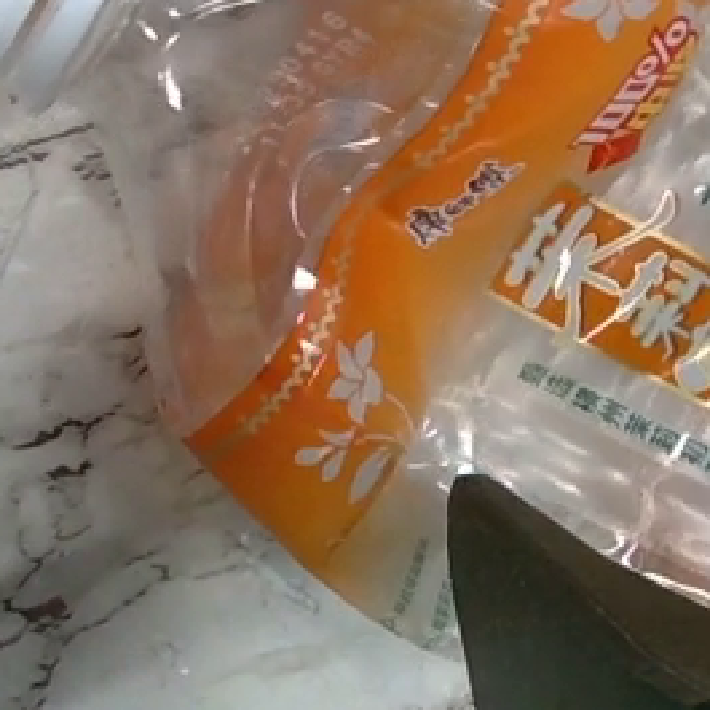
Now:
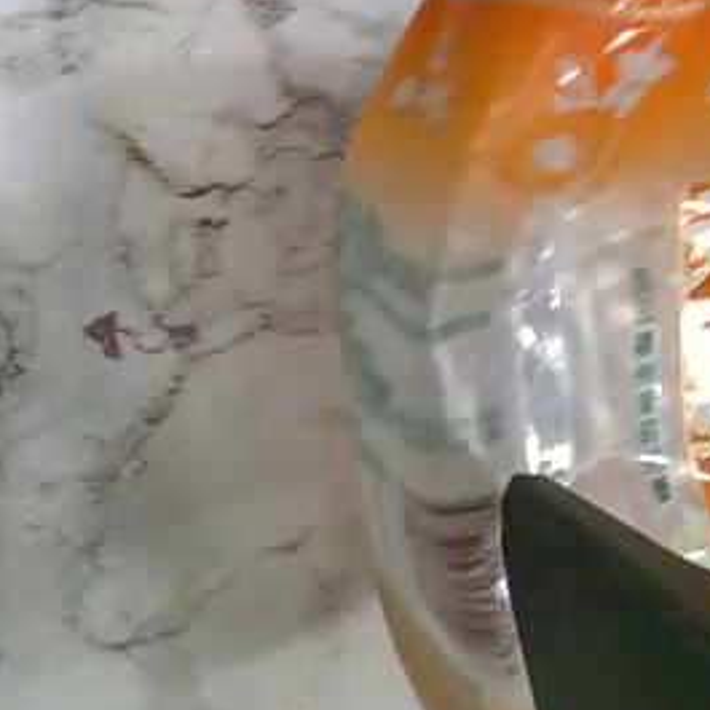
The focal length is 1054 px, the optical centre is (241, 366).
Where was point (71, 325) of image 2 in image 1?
out of view
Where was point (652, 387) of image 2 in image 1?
moved
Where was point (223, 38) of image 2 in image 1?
[55, 235]
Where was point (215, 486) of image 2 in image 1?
out of view
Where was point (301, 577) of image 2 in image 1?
out of view
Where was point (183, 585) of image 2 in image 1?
out of view
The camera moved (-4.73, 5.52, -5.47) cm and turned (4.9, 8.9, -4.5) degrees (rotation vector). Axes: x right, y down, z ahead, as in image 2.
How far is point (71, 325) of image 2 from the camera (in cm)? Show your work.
In image 1: out of view, so can't triangulate
Depth ≈ 19.5 cm
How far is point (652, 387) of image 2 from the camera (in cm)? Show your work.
In image 1: it moved, so can't triangulate
Depth ≈ 16.3 cm
